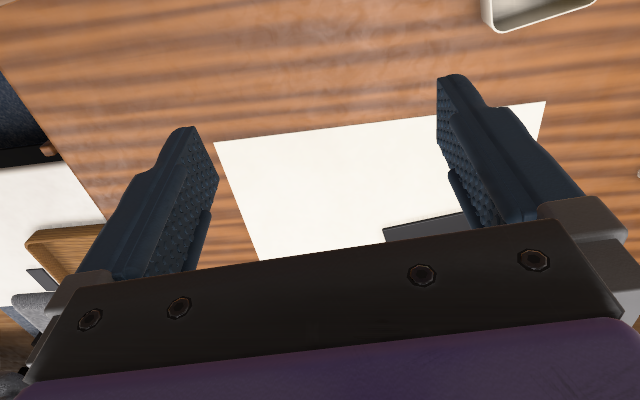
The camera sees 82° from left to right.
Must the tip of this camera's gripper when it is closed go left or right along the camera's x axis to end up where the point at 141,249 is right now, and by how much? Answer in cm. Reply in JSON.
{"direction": "left", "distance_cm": 4.7}

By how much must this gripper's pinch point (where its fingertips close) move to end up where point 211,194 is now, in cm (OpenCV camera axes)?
(-4.4, 2.5, 0.2)

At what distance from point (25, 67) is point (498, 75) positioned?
29.47 inches

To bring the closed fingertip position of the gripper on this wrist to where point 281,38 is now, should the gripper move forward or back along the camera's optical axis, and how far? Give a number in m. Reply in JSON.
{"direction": "forward", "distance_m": 0.394}

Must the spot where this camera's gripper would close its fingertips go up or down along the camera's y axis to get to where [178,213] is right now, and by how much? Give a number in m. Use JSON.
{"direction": "down", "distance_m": 0.032}

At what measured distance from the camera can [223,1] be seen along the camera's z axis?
1.697ft

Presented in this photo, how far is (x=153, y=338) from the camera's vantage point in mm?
63

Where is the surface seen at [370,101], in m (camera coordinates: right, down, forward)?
(0.083, -0.161, 0.602)

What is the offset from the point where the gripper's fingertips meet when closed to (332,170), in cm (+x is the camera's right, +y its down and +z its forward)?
(2.4, -2.7, 53.6)

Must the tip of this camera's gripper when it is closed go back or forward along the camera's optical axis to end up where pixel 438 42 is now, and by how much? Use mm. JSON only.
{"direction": "forward", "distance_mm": 388}

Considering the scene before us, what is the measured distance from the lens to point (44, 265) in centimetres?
126.6

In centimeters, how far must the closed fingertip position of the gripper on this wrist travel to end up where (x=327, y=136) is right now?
49.8

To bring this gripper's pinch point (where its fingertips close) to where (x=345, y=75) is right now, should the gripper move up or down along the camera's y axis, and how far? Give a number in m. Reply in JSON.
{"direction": "up", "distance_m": 0.167}

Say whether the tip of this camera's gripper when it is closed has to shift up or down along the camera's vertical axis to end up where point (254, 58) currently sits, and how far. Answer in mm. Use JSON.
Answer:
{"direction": "up", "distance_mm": 190}

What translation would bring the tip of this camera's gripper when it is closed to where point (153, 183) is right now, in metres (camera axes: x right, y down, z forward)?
(-0.053, 0.022, -0.033)

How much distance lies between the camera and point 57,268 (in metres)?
1.314

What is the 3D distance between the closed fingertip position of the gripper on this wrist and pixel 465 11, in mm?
476

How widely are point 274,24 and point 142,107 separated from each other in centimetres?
27.2

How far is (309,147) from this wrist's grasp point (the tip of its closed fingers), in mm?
511

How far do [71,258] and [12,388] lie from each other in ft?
5.179
